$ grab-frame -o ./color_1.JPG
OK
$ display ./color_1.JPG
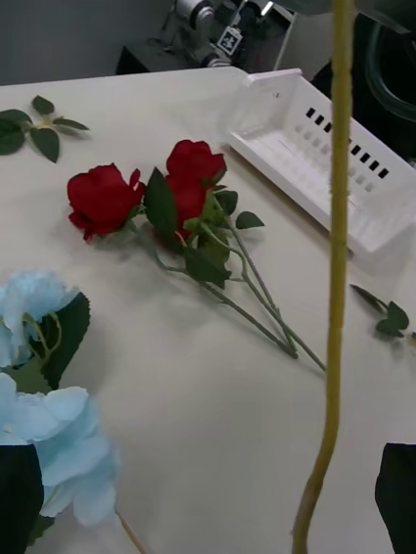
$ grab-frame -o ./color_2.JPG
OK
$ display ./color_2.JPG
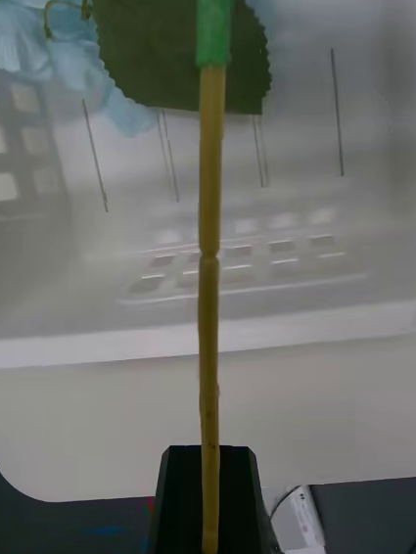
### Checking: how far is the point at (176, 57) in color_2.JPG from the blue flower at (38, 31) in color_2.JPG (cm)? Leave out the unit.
9.9

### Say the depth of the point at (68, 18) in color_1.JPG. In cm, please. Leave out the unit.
236.0

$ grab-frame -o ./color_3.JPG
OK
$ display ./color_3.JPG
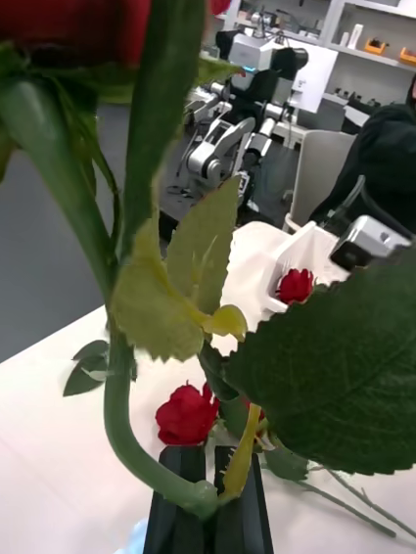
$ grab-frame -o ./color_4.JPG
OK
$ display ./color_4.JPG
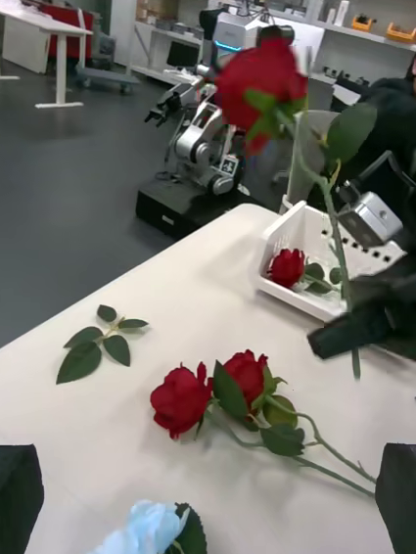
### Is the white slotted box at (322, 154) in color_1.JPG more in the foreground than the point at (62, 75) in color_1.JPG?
Yep.

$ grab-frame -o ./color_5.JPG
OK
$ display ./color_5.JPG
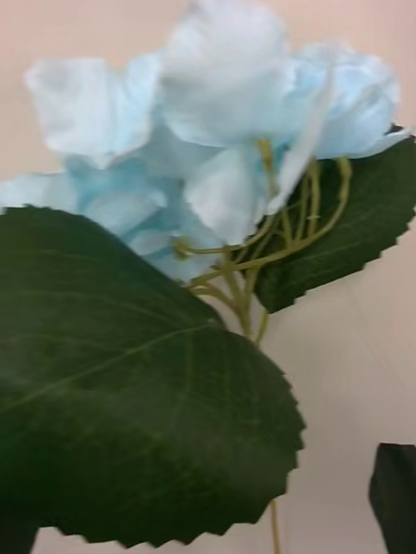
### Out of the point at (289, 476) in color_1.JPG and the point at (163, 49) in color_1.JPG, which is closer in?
point at (289, 476) in color_1.JPG

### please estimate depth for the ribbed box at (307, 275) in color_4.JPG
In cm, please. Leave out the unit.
79.6

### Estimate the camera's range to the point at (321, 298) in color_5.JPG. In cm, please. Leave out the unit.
19.7

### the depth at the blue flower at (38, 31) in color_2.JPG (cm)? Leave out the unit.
23.1

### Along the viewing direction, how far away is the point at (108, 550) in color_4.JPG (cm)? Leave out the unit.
29.4

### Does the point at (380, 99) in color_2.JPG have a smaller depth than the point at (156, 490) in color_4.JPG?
Yep.

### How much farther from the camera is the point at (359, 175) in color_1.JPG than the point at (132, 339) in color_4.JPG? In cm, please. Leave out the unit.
22.2

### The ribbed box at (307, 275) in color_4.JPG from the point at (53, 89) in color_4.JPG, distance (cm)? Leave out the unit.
475.3

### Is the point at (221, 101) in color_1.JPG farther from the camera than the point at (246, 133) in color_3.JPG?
Nope.

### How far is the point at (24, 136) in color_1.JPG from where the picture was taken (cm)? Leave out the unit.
46.2

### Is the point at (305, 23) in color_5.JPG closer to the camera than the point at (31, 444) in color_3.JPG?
Yep.

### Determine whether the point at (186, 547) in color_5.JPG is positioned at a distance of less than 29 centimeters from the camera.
Yep.

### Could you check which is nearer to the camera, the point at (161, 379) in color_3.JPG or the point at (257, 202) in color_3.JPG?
point at (161, 379) in color_3.JPG

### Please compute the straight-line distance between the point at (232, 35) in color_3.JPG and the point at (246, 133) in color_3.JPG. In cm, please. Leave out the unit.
48.9

